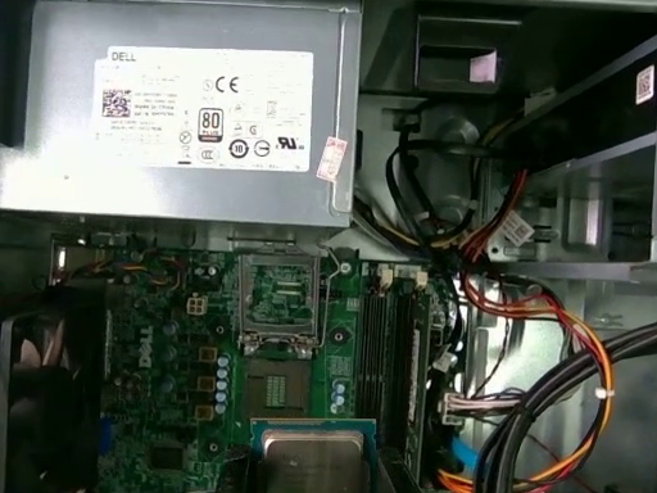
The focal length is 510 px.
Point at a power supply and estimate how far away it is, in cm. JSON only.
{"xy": [171, 105], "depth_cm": 18.0}
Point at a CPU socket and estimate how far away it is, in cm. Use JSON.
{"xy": [288, 392], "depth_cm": 31.9}
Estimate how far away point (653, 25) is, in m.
0.182
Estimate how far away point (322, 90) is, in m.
0.179
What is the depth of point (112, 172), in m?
0.180
